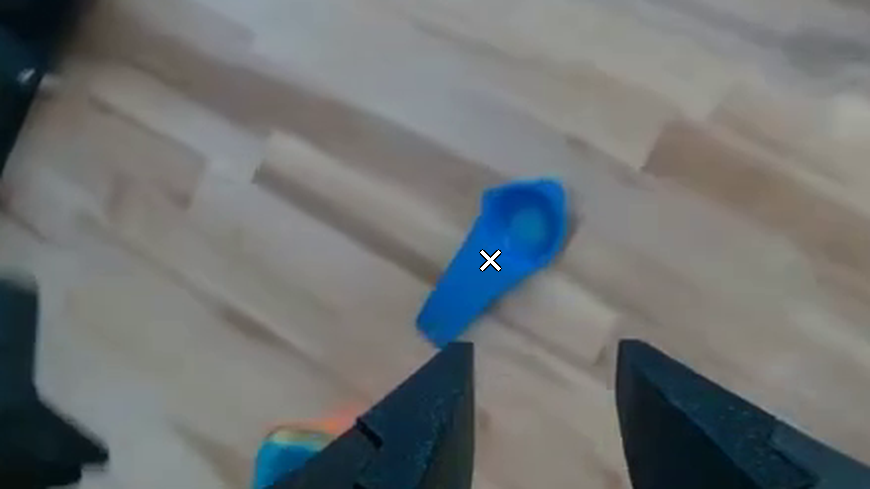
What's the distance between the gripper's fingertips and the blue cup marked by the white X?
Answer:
It's 297 millimeters.
